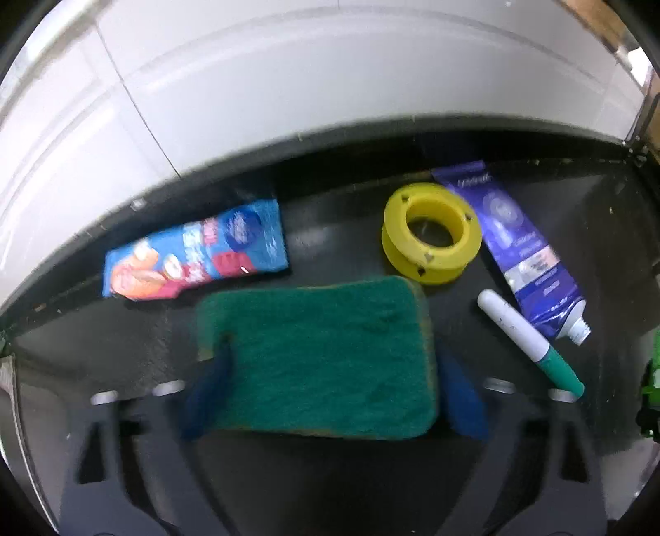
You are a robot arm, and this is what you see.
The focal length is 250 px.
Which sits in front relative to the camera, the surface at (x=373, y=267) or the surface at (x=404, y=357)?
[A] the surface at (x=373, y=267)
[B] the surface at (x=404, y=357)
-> B
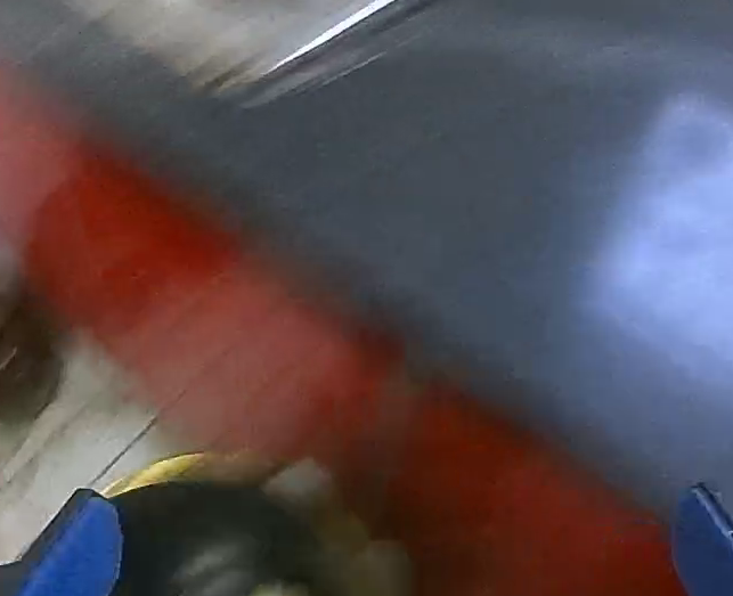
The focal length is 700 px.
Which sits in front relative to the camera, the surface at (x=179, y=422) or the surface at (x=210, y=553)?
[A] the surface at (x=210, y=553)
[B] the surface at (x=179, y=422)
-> A
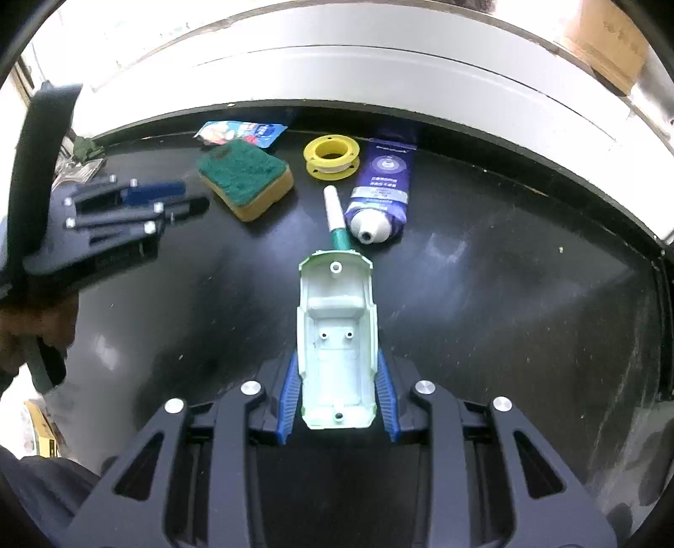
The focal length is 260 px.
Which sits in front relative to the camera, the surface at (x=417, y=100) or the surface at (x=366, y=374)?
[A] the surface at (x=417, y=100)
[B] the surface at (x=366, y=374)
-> B
